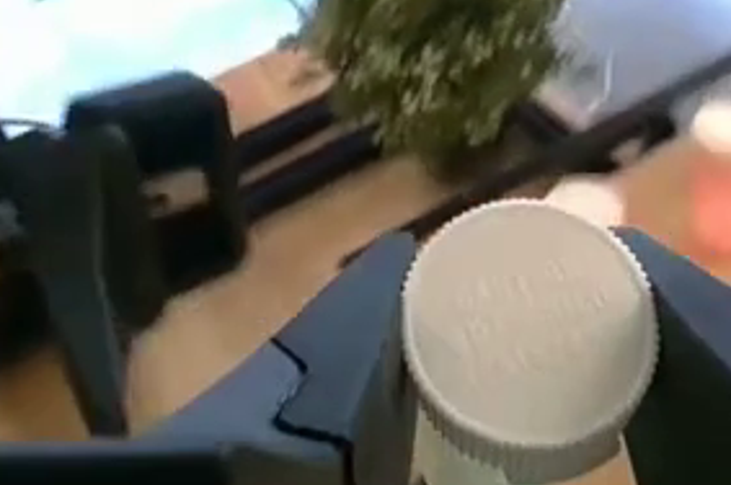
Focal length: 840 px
The white cap seen at (528, 287) less wide than 0.011 m? (yes/no)
Answer: No.
I want to know how far the white cap seen at (528, 287) is from the camera. (Unit: meters) A rough figure will do.
Answer: 0.09 m or so.
